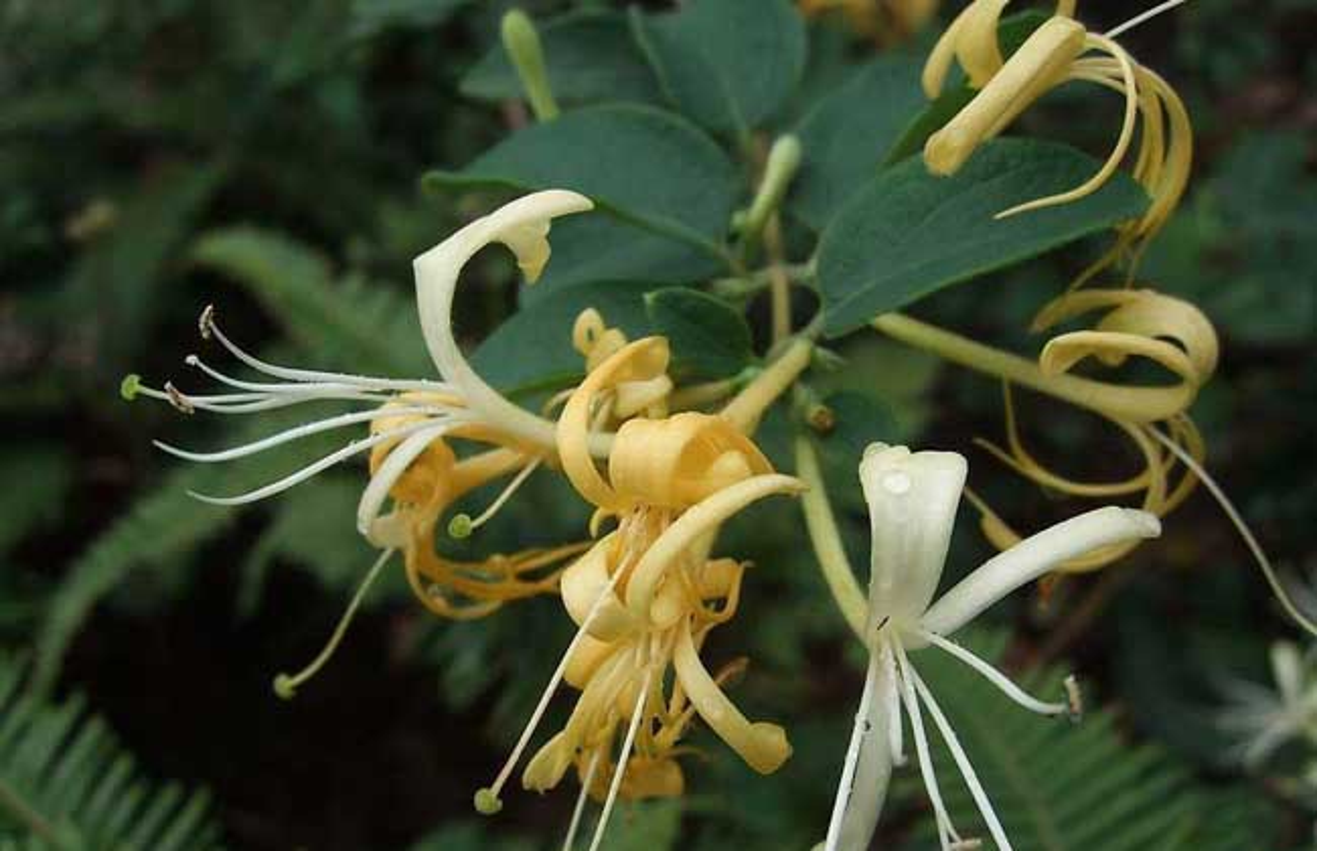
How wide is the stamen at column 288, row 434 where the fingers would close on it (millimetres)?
1 mm

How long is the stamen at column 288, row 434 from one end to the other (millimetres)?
32 mm

